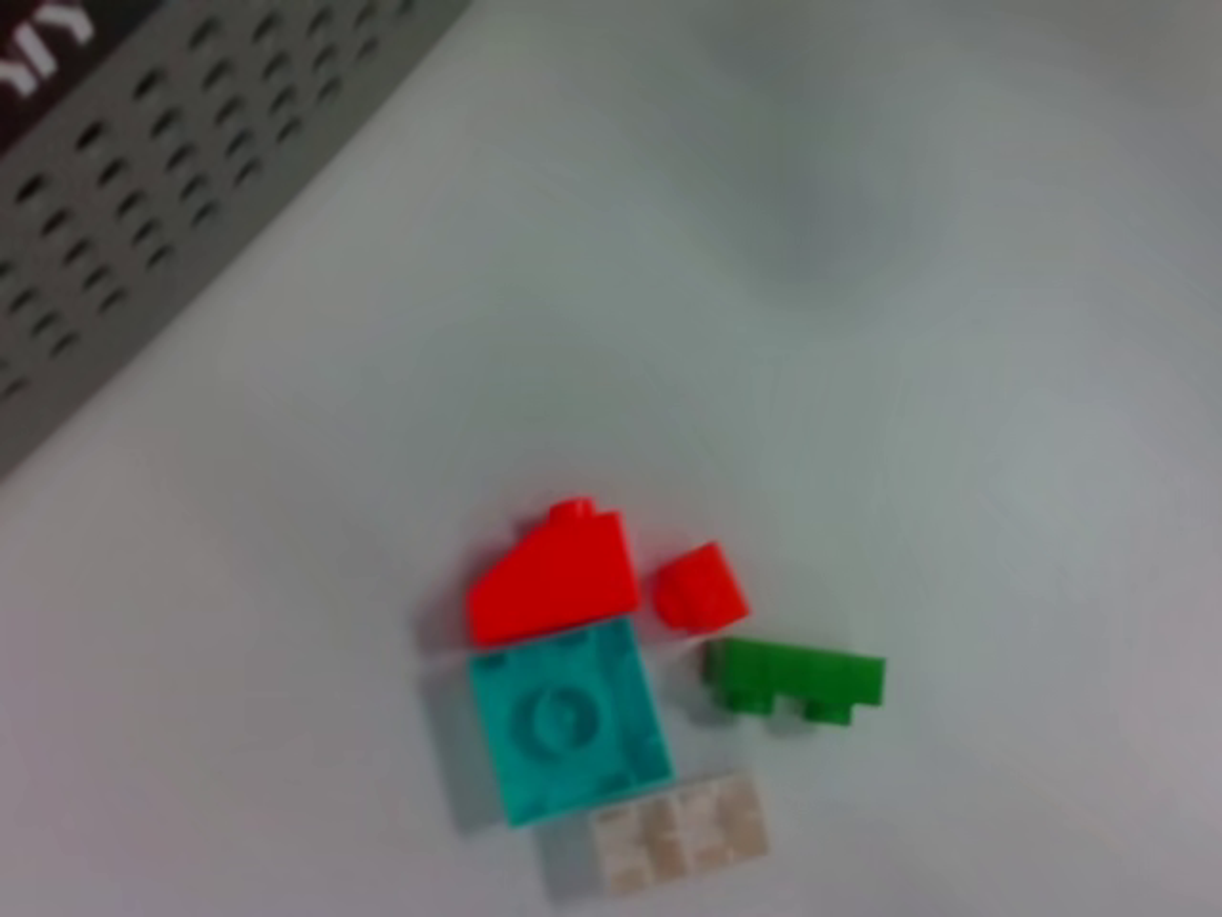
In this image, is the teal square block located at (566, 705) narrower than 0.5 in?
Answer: No.
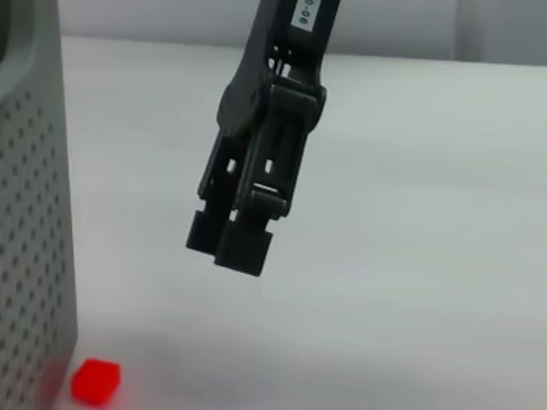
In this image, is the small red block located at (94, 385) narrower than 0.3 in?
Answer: No.
